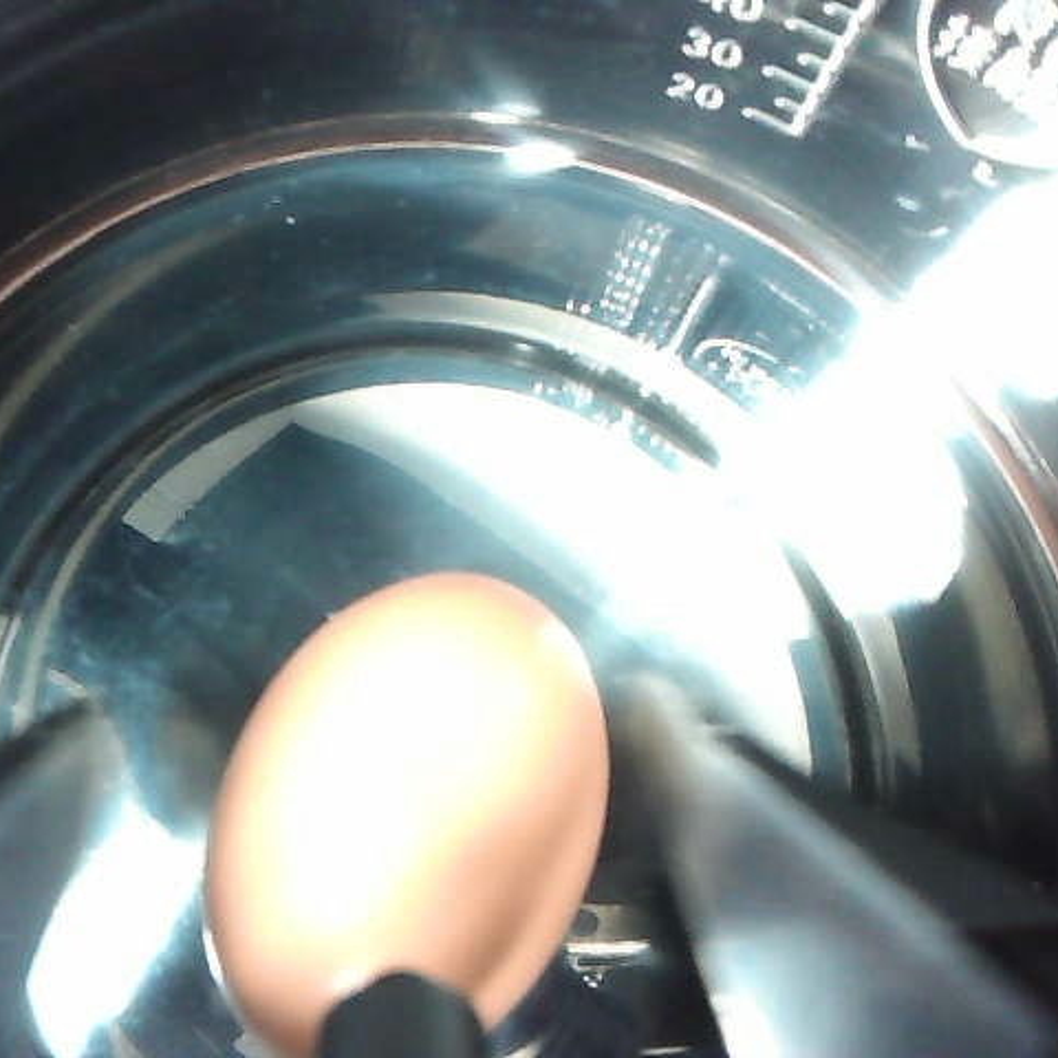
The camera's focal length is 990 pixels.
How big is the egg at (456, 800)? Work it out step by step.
Real span ≈ 4.5 cm
Edges: (210, 835), (607, 779)
Span in the image = √((607 - 210)² + (835 - 779)²) = 401 px
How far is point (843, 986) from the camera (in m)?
0.095
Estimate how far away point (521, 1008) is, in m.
0.147
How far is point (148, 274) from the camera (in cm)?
15.1
